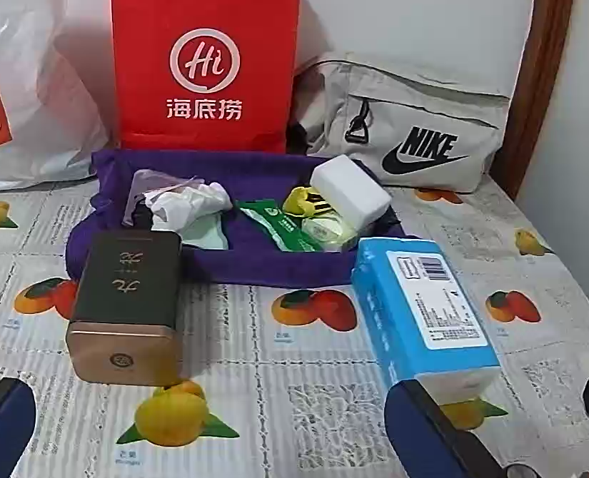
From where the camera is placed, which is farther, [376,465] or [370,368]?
[370,368]

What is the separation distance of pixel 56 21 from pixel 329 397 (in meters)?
0.471

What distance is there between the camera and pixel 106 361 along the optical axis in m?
0.291

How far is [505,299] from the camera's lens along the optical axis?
484 mm

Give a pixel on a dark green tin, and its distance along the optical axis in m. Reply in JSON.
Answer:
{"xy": [127, 306], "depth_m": 0.297}

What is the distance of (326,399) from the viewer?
33.9cm

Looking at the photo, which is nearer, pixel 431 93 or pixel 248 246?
pixel 248 246

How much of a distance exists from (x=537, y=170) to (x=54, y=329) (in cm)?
85.9

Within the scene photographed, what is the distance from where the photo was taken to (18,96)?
390 millimetres

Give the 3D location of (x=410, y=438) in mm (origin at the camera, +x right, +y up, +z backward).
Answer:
(31, -49, -100)

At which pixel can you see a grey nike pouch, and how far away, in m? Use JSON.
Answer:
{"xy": [418, 122], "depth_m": 0.594}

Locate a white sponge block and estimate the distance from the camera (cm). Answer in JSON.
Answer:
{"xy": [348, 187], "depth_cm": 47.1}

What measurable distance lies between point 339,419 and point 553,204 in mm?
662

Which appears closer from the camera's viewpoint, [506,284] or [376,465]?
[376,465]

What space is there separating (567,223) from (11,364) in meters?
0.867

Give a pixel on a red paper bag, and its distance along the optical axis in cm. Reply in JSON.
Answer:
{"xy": [207, 58], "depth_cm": 49.9}

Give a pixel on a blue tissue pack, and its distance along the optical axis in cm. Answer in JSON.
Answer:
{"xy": [423, 313], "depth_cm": 35.1}

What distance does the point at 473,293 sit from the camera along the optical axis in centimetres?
48.0

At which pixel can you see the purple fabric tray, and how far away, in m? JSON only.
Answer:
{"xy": [259, 268], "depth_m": 0.415}

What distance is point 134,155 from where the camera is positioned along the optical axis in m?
0.530

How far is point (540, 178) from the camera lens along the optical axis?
77.5 cm

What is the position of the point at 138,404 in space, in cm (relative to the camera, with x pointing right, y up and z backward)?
(-11.5, -12.6, -30.1)

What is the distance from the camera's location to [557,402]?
366mm
